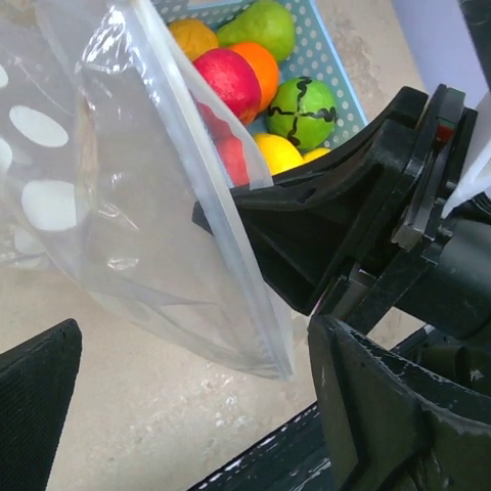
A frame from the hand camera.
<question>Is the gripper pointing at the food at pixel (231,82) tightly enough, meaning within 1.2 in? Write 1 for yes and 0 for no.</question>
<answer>0</answer>
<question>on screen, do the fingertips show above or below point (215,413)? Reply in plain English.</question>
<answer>In the picture, the fingertips are above point (215,413).</answer>
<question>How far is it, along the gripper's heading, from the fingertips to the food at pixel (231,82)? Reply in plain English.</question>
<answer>The axial distance from the jaws to the food at pixel (231,82) is 293 mm.</answer>
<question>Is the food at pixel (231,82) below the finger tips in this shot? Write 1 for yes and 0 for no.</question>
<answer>0.</answer>
